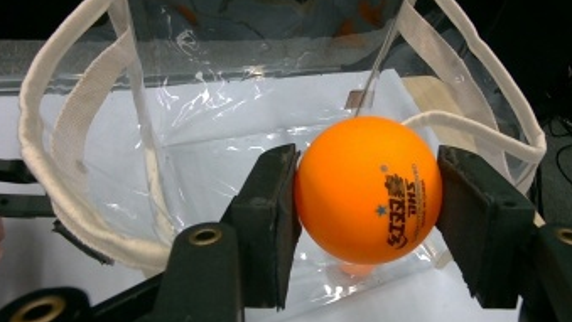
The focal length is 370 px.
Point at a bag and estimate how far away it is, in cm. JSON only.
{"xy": [220, 53], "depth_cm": 36.1}
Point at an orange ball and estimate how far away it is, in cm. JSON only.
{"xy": [368, 177], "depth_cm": 8.0}
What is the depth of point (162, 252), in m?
0.123
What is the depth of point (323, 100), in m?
0.469
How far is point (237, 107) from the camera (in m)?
0.421
